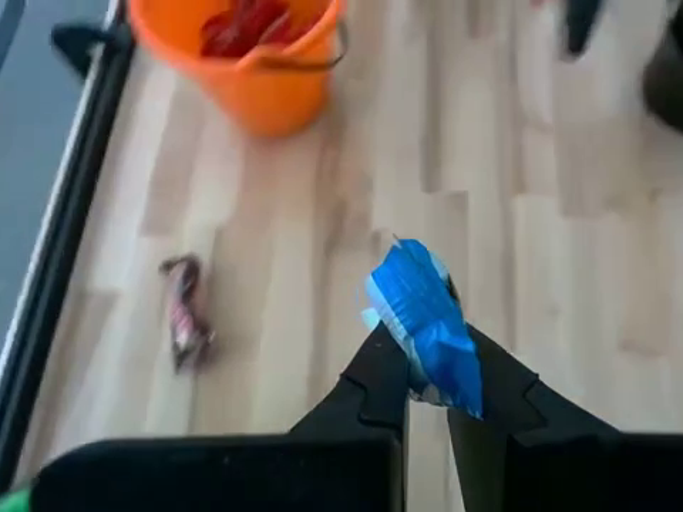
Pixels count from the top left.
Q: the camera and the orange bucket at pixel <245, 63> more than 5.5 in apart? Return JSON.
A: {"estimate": true}
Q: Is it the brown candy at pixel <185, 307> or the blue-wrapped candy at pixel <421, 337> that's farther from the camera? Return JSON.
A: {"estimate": "brown candy"}
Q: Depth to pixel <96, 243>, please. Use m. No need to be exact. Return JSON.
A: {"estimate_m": 0.45}
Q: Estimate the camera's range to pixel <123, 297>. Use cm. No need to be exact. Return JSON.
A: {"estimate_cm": 43}
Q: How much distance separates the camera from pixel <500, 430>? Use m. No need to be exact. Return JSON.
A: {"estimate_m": 0.06}
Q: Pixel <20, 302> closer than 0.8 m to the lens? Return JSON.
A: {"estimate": true}
